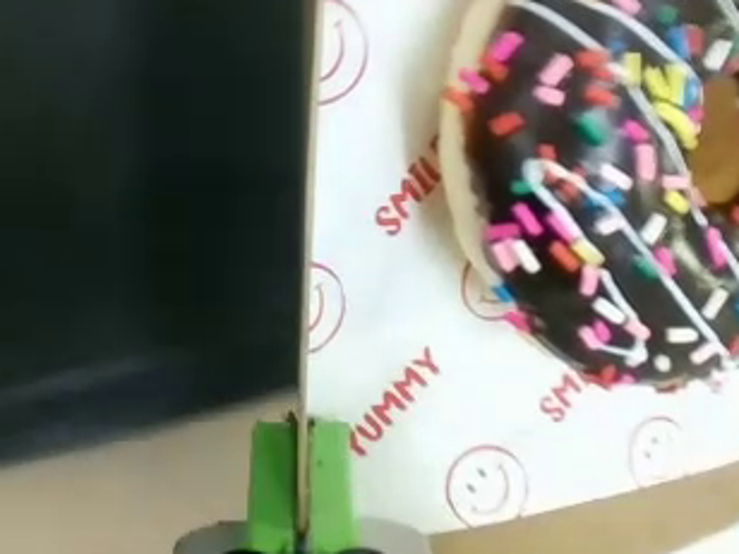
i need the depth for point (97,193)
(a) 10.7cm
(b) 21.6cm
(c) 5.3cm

(b)

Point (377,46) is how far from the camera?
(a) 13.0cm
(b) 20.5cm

(a)

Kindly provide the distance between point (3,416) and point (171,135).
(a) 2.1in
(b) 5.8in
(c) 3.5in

(c)

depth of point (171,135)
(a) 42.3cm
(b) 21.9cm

(b)

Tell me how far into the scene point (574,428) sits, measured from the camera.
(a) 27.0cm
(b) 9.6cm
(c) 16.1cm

(c)

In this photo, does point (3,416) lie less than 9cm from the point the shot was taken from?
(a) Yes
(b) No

(b)

